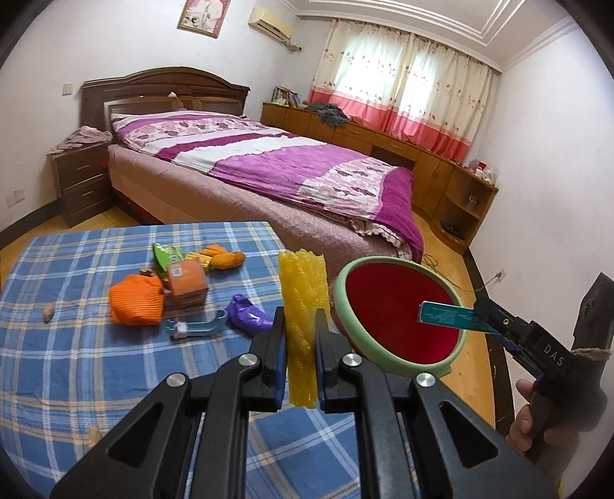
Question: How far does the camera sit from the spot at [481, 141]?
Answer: about 2.33 m

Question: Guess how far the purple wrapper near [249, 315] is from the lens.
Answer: about 0.27 m

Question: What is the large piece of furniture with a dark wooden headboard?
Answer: It is a bed.

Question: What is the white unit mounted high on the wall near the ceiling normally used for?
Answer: It is an air conditioner, used to cool the room.

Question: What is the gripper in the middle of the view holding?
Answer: It is holding an upright yellow object with a bumpy, crinkled surface.

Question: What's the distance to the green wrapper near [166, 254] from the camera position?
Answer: about 0.31 m

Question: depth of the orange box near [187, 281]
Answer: about 0.25 m

